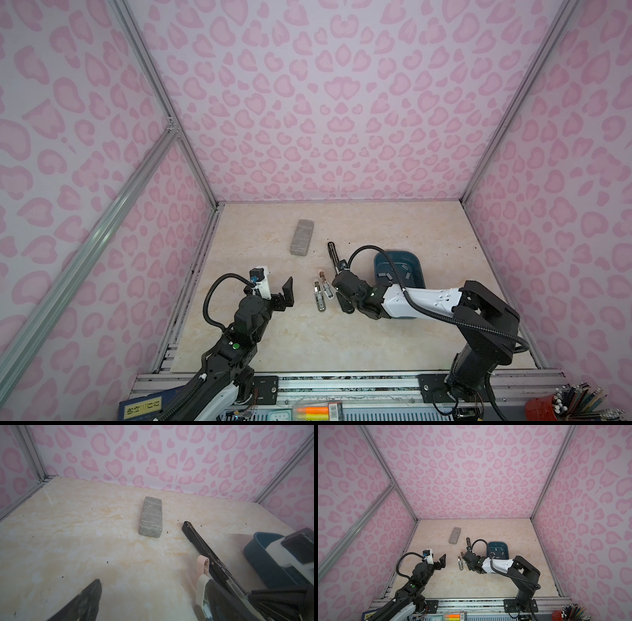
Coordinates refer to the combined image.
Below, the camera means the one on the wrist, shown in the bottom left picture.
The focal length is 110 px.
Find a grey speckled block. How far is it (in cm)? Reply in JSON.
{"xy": [151, 516], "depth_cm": 33.7}
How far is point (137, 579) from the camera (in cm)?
23.5
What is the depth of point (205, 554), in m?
0.295
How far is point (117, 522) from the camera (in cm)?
34.1
